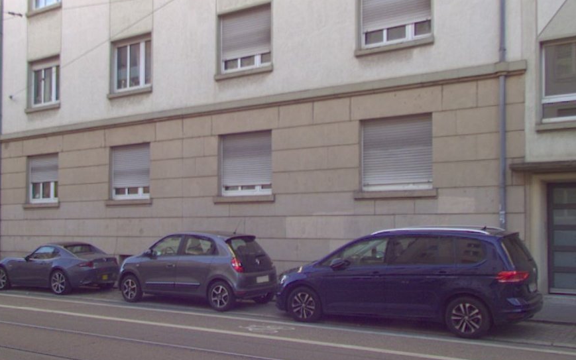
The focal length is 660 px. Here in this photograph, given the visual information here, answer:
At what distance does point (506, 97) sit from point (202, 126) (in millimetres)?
7822

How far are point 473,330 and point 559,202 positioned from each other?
4.92 meters

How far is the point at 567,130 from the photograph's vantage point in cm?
1354

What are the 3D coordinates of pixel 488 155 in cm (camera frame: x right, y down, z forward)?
(406, -48, 1424)

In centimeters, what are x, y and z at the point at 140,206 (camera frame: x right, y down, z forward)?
(-434, 75, 1904)

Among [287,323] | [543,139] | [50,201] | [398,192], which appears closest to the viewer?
[287,323]

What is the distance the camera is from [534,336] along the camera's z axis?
409 inches

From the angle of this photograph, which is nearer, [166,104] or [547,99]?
[547,99]

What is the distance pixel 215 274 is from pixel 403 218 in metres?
4.62

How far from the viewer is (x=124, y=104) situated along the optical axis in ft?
64.8

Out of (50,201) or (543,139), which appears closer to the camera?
(543,139)

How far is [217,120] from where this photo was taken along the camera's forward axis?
702 inches

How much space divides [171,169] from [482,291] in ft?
34.7

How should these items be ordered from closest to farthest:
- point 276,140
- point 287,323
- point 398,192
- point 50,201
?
point 287,323 → point 398,192 → point 276,140 → point 50,201

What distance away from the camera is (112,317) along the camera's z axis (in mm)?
11078

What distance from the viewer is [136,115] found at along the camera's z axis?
1950 centimetres

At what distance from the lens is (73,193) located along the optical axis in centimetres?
2065

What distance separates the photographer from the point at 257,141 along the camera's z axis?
17392 mm

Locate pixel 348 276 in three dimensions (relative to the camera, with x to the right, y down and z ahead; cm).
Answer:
(98, 157, 1122)

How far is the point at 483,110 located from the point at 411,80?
168cm

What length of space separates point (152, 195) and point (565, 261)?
10.7 metres

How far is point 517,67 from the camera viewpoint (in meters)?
14.0

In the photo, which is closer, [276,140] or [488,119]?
[488,119]
